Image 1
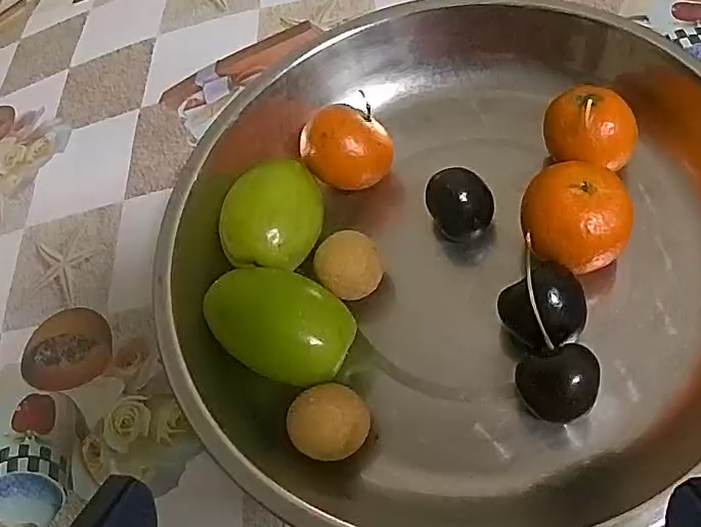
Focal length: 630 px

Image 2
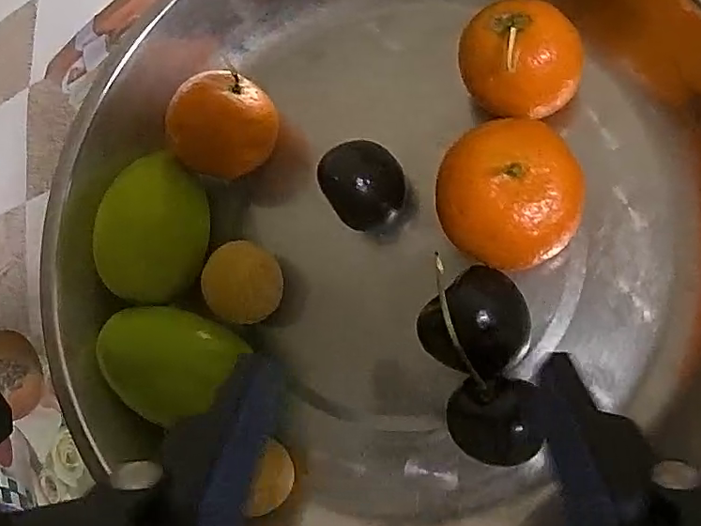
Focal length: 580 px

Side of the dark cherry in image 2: right.
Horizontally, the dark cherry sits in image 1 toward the right.
